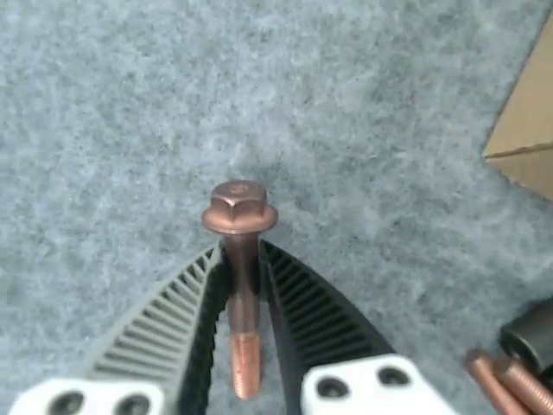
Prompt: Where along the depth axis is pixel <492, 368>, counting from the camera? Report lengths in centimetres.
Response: 13.2 centimetres

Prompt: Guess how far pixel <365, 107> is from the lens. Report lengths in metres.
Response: 0.134 metres

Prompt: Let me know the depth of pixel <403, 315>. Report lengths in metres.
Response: 0.135 metres

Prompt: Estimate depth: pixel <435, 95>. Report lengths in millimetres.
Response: 137 millimetres

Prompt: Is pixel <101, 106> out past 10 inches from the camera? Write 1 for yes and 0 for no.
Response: 0

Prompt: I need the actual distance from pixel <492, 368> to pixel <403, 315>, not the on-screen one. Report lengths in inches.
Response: 1.3 inches

